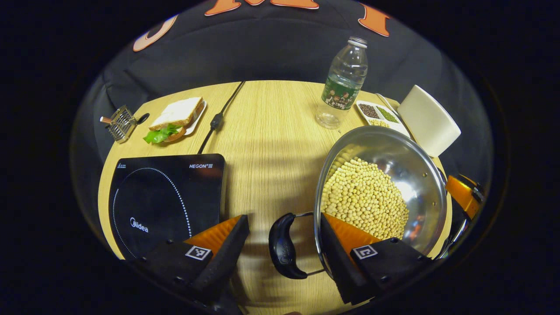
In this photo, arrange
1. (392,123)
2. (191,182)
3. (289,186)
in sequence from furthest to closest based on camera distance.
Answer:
(392,123) → (289,186) → (191,182)

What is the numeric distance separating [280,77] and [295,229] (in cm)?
51.2

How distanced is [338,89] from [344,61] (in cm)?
6.1

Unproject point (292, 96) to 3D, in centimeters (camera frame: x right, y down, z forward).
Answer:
(3.5, -19.1, 33.8)

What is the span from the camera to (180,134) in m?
0.217

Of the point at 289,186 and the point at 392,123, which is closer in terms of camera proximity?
the point at 289,186

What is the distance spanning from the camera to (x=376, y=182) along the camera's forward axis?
0.186 metres

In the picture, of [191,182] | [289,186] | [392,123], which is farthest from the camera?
[392,123]

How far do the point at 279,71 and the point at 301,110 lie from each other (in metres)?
0.246

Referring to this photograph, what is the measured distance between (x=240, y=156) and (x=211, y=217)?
0.123 m

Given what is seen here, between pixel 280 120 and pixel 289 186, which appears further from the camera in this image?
pixel 280 120

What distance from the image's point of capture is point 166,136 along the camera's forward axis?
0.650ft

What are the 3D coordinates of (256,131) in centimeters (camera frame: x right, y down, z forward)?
(-4.4, -5.9, 25.4)

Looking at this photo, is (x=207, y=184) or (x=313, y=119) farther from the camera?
(x=313, y=119)

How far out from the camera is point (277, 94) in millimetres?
341

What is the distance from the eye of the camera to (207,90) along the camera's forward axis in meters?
0.359

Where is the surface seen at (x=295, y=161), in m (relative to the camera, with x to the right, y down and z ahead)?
(0.025, 0.003, 0.222)

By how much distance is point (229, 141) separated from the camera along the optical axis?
0.777ft

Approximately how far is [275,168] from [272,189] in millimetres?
38

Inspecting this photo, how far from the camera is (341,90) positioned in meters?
0.191

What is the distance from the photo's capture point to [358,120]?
300 mm

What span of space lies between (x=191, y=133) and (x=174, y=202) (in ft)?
0.593

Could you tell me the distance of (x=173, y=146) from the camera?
22.2 centimetres
